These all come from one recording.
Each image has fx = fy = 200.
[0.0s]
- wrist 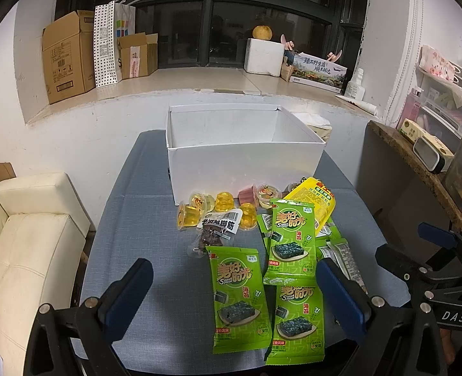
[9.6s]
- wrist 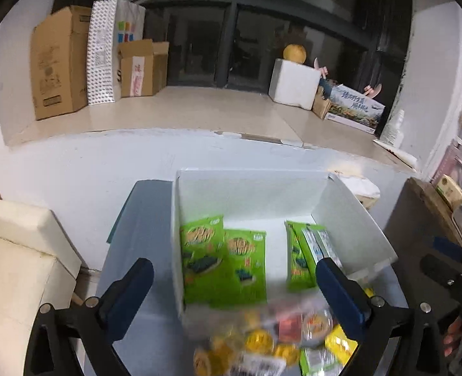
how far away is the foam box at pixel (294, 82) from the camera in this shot 64.4 centimetres.
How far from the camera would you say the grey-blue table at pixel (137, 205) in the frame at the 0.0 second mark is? 34.2 centimetres.
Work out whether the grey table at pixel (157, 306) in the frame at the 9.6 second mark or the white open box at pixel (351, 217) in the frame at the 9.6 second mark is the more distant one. The white open box.
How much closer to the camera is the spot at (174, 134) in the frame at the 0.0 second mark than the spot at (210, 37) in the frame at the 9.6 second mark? 20.6 centimetres.
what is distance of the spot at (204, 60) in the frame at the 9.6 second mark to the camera 73.7 centimetres.
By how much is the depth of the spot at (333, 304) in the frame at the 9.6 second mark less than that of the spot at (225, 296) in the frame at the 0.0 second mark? 13.4 centimetres.
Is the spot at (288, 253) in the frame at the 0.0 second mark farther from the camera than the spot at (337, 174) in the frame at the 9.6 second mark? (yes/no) No.
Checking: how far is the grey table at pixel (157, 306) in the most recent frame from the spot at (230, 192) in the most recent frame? 21.1 centimetres.
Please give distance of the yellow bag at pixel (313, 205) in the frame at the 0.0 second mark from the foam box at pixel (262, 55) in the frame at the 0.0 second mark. 77.1 centimetres.
